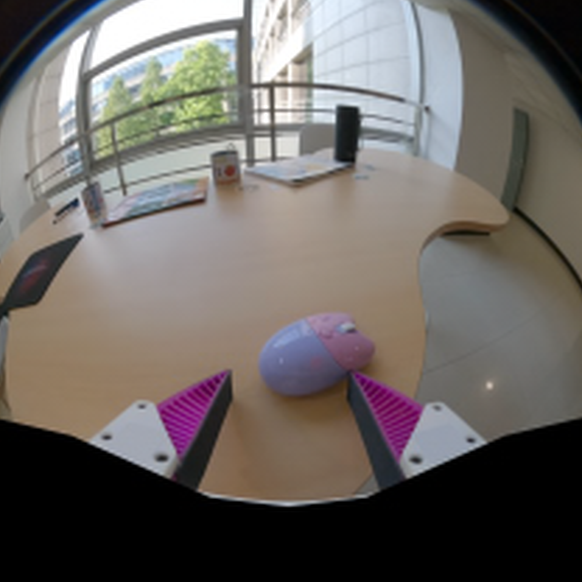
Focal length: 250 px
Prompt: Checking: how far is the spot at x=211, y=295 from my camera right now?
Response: approximately 10.9 in

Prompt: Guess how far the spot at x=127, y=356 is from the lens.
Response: approximately 8.2 in

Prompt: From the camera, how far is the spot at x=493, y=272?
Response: approximately 62.9 in

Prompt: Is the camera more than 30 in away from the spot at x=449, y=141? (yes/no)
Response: yes

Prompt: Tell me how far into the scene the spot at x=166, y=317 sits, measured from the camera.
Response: approximately 9.9 in

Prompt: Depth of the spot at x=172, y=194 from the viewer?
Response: approximately 20.7 in

